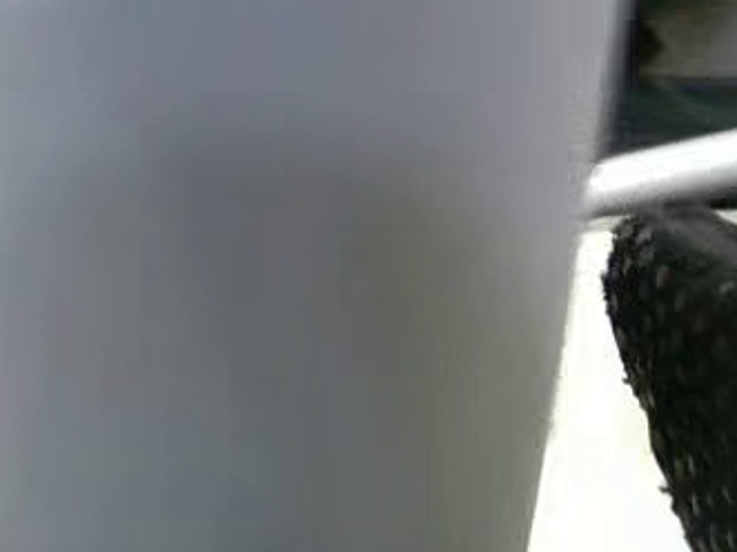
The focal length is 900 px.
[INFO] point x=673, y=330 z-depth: 86 mm
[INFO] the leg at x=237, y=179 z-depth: 50 mm
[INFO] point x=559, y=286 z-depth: 63 mm
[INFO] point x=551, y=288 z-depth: 62 mm
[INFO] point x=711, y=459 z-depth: 81 mm
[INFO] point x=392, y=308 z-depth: 56 mm
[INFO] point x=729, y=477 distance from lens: 79 mm
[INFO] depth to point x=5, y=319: 55 mm
